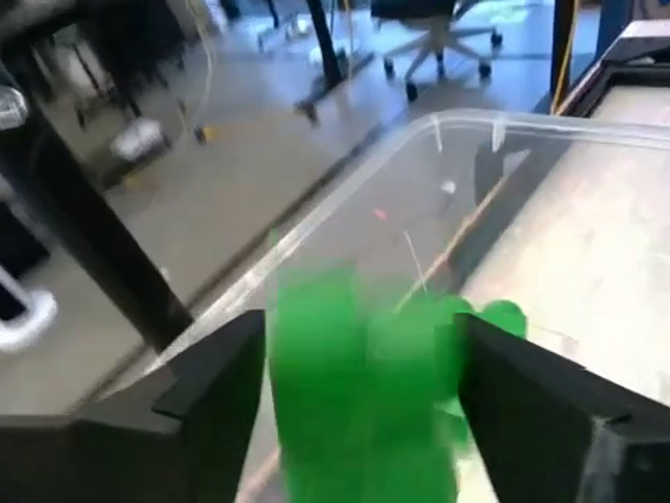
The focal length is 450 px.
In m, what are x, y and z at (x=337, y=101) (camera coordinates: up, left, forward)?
(0.913, -0.007, 2.765)

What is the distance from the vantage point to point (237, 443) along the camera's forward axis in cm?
8.4

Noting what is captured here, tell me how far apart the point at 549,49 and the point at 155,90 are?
312.0 centimetres

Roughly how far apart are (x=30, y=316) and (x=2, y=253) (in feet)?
1.177

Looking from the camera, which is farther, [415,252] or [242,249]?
[242,249]

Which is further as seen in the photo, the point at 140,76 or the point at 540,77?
the point at 140,76

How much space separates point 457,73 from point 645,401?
111.28 inches

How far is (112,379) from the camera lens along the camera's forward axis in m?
1.560

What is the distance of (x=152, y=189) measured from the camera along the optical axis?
101.59 inches

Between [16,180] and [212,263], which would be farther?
[212,263]

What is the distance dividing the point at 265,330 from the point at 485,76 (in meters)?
2.711

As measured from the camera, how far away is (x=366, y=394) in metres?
0.092

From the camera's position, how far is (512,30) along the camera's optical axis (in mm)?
2831

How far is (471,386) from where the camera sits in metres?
0.094

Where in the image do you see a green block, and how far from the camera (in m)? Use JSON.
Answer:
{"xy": [363, 377], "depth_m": 0.092}

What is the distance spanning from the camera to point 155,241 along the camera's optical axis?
2164 millimetres

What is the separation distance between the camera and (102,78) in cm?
352.4

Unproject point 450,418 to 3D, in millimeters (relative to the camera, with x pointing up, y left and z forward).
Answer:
(-35, -24, 95)
